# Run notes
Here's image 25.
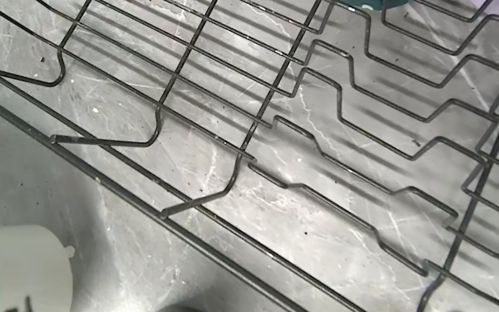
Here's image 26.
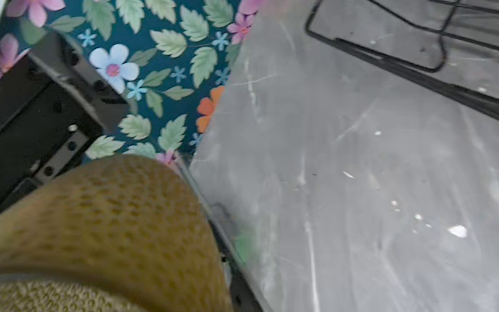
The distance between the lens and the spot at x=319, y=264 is 461 millimetres.
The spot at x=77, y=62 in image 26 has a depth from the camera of 243 millimetres.
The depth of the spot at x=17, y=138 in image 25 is 369 millimetres.
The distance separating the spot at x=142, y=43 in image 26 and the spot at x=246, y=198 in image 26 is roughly 343 millimetres.
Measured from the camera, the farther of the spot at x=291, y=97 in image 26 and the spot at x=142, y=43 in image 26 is the spot at x=142, y=43 in image 26.
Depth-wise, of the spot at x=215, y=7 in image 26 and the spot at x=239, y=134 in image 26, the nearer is the spot at x=239, y=134 in image 26.
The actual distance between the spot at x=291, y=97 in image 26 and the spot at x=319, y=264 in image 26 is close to 211 millimetres.
